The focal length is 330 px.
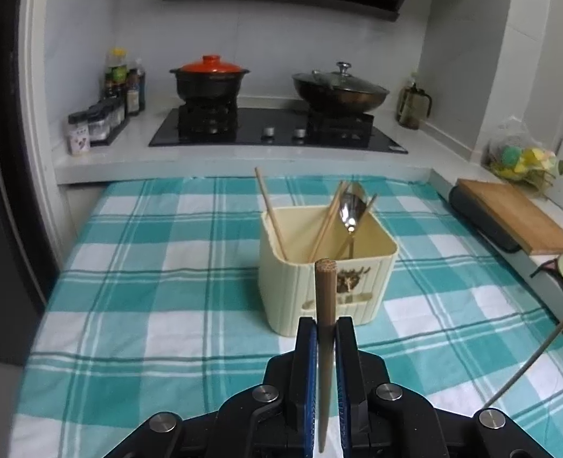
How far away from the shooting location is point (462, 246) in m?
0.631

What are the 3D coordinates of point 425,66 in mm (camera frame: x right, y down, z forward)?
(580, -688, 1177)

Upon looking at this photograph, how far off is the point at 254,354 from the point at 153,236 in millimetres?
307

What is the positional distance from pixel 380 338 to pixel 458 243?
0.350m

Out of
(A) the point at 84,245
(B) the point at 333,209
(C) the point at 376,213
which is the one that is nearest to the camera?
(B) the point at 333,209

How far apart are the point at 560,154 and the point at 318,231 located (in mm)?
886

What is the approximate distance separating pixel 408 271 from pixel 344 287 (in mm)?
224

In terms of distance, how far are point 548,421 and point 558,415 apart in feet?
0.092

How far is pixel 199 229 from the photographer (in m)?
0.609

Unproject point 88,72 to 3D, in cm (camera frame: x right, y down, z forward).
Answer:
(-60.7, -48.0, 81.8)

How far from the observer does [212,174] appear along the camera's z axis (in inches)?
30.73

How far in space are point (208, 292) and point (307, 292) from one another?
6.74 inches

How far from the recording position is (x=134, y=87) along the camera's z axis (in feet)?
3.357

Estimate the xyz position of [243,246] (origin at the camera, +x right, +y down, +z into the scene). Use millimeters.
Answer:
(-67, 30, 576)

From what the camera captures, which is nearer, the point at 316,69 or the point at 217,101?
the point at 217,101

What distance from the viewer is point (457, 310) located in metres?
0.473

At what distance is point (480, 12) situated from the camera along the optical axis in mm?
808

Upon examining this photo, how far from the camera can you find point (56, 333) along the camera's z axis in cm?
37.1

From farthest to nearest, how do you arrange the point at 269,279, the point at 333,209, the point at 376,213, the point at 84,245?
the point at 376,213 > the point at 84,245 > the point at 333,209 > the point at 269,279

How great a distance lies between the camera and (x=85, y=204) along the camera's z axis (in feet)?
2.502

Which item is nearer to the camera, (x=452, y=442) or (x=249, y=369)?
(x=452, y=442)

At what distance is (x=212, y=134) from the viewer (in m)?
0.901

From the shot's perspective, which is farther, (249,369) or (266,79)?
(266,79)
